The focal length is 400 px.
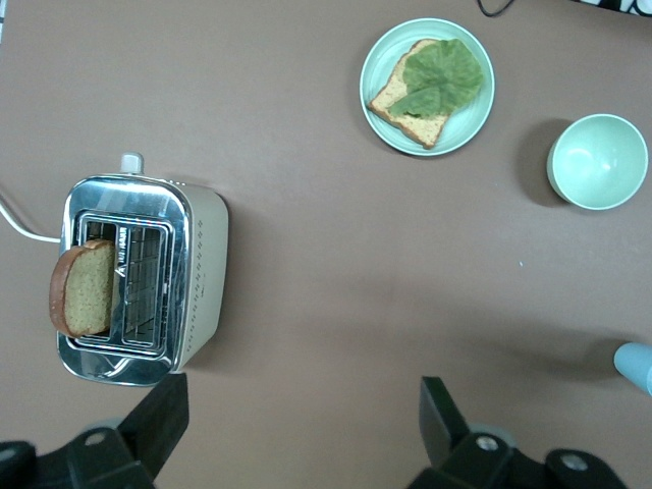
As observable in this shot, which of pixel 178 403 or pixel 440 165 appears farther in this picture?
pixel 440 165

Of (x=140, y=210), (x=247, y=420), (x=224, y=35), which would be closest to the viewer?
(x=140, y=210)

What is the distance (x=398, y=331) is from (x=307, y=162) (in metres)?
0.306

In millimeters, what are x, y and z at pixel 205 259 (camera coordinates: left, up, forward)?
(161, -13, 512)

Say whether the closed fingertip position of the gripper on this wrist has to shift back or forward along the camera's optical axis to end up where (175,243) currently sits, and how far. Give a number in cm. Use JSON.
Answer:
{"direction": "forward", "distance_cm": 28.8}

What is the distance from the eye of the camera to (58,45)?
60.6cm

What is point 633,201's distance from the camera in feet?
2.013

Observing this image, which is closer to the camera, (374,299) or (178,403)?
(178,403)

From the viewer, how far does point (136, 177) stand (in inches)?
18.08

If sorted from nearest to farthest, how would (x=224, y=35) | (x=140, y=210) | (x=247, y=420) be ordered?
(x=140, y=210) → (x=224, y=35) → (x=247, y=420)

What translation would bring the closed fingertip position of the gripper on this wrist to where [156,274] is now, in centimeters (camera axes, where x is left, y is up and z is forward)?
(20.2, 3.1, 32.0)

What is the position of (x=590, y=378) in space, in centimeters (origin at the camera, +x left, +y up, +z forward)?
(-42.6, -21.1, 63.8)

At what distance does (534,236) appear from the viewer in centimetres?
62.1

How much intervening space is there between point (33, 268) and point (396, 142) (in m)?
0.616

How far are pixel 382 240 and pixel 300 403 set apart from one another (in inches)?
11.82

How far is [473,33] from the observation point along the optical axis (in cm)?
59.6

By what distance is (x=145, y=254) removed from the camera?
47.4 cm

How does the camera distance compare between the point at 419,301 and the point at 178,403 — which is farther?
the point at 419,301

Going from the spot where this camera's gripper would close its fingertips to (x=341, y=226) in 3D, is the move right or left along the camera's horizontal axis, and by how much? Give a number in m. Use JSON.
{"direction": "right", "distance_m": 0.030}

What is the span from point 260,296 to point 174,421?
0.499 m

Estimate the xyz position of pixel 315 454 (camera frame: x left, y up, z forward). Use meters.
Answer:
(0.023, -0.344, 0.657)

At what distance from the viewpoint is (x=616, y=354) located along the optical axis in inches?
24.67

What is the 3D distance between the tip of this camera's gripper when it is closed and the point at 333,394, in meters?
0.515

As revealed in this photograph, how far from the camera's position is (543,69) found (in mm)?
599

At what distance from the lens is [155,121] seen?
2.015 feet

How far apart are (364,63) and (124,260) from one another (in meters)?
0.441

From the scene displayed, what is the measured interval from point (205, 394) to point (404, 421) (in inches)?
13.11
